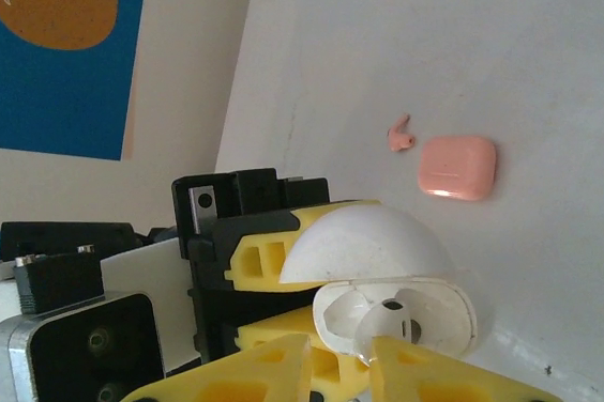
Input: Quick one: is the tiny pink earbud right or left of the gripper in the frame?
Output: right
Input: If the gripper moves 200 mm forward, will its fingertips overshoot the tiny pink earbud? (Y/N)
Output: N
Input: Would the gripper fingertips undershoot the closed salmon-pink case at (457,167) given a forward move of 300 mm? (Y/N)
Output: N
Input: Should the robot shift its gripper right or left to close the space between the gripper and the closed salmon-pink case at (457,167)?
Output: right
